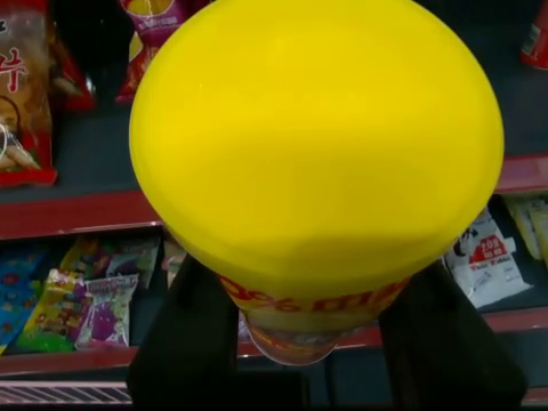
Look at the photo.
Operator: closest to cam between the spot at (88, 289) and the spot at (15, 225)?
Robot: The spot at (15, 225).
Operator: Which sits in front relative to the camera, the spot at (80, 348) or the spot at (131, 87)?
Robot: the spot at (131, 87)
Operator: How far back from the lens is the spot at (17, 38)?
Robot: About 0.424 m.
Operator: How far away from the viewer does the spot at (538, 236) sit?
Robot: Somewhere near 0.768 m.
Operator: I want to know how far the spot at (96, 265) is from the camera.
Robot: The depth is 0.807 m.
